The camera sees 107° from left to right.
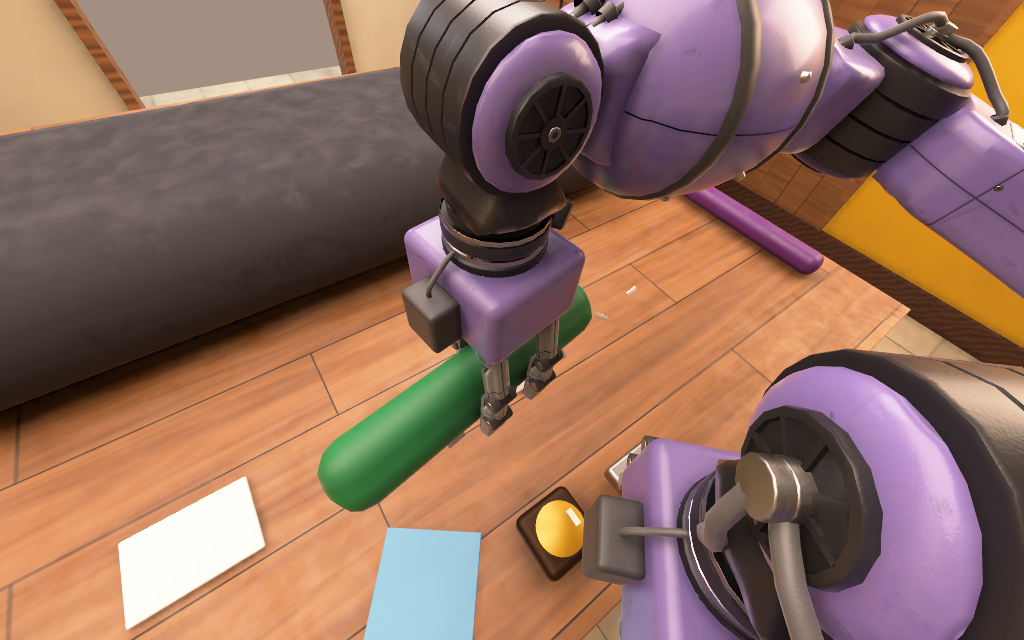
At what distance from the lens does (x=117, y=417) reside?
0.553 m

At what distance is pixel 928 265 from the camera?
1.716 metres

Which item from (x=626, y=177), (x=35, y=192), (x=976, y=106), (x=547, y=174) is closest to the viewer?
(x=547, y=174)

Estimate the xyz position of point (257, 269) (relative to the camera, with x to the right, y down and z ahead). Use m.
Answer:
(-0.374, -0.074, 0.563)

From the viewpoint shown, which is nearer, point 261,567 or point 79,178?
point 261,567

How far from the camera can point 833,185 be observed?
6.125ft

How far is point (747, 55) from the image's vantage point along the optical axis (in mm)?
161

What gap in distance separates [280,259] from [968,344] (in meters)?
2.636

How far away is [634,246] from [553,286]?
2.295 ft

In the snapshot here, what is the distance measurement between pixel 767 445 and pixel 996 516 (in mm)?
42

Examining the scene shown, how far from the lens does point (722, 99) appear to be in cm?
16.9

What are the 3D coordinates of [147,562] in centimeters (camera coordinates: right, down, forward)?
(-42.5, 28.3, 44.7)

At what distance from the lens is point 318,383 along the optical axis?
1.989ft

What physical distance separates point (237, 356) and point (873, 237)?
8.307 ft

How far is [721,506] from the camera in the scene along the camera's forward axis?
99 millimetres

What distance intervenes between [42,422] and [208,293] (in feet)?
0.975

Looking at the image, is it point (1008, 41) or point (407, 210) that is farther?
point (1008, 41)

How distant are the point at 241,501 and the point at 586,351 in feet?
1.784

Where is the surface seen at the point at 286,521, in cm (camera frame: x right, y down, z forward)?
(-28.7, 25.6, 48.7)

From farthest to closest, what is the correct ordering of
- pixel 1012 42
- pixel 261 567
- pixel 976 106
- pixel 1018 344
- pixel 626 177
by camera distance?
pixel 1018 344 > pixel 1012 42 > pixel 261 567 > pixel 976 106 > pixel 626 177

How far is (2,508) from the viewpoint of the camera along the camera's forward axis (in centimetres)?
47.5

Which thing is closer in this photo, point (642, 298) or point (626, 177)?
point (626, 177)

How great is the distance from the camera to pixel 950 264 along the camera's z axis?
5.434 feet
